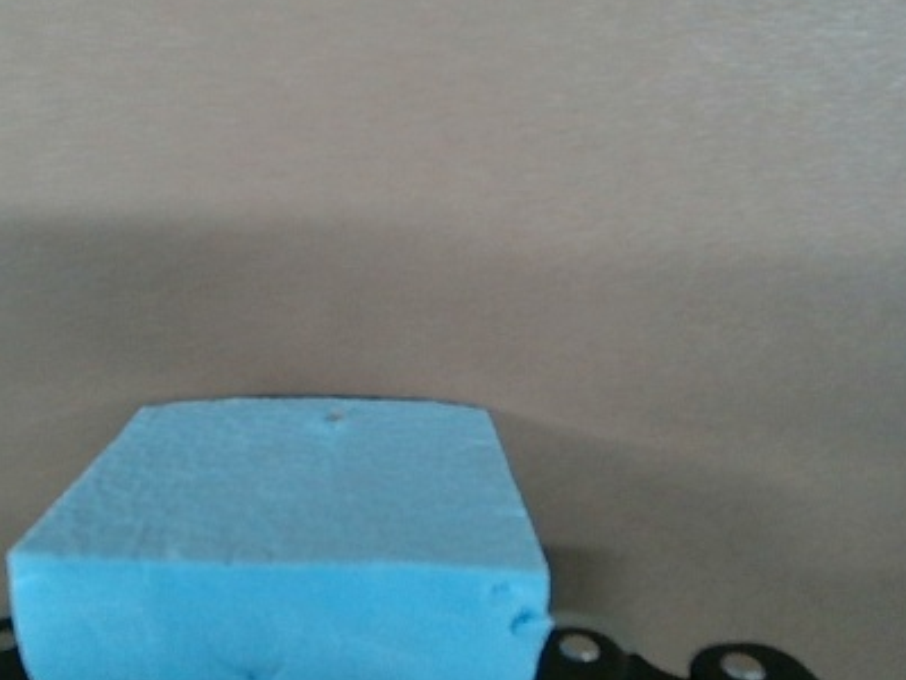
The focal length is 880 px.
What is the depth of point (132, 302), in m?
0.144
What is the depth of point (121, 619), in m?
0.099
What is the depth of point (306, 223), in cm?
13.9
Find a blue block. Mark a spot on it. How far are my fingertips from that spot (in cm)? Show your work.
Where the fingertips would meet: pixel (312, 595), depth ≈ 16.4 cm
Blue block: pixel (281, 595), depth ≈ 9.8 cm
Ahead = object depth - fingertip depth = 9.8 - 16.4 = -6.6 cm
Right of the fingertips ≈ 0.1 cm
Down from the fingertips ≈ -2.5 cm
Straight-line distance = √(ahead² + right² + down²) = √((-6.6)² + 0.1² + (-2.5)²) = 7.1 cm
